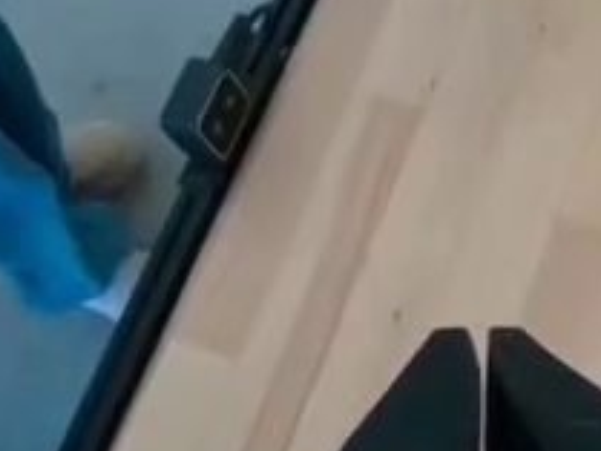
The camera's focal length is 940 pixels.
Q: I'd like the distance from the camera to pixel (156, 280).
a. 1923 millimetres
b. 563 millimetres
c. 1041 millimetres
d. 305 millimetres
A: b
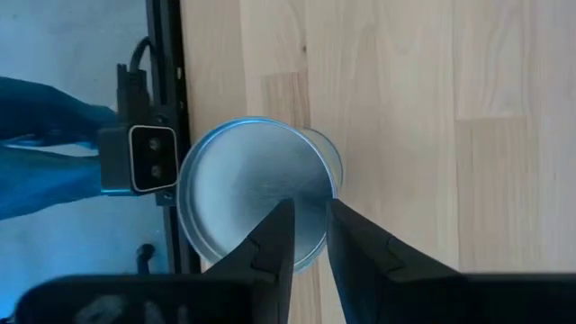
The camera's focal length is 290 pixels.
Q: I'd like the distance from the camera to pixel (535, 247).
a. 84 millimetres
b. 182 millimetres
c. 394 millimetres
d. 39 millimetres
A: b
